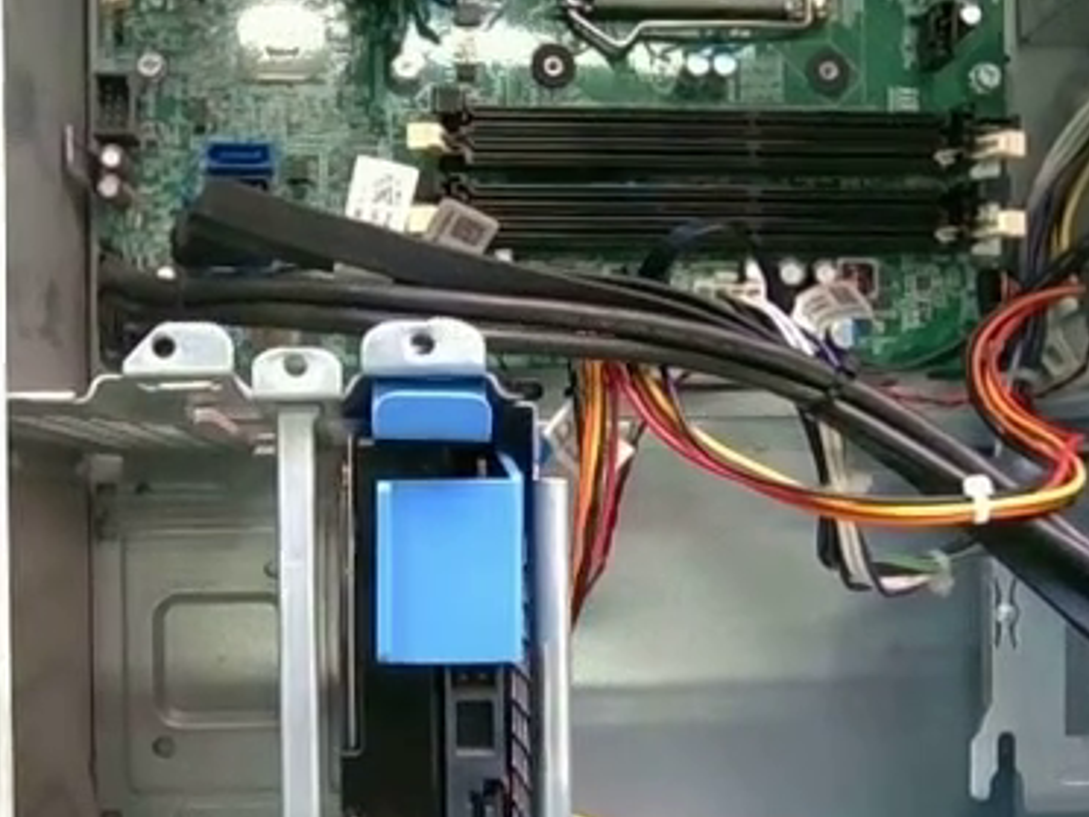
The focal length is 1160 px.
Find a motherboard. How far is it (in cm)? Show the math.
Location: (598, 27)
Endpoints: (95, 83), (1005, 83)
Size in the image = 1005 - 95 = 910 px
Real size: about 24.1 cm
Depth = focal length * real size / size in the image = 1160 * 24.1 / 910 = 30.7 cm
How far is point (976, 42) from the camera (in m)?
0.31
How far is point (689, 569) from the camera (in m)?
0.33
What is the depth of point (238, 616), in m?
0.32
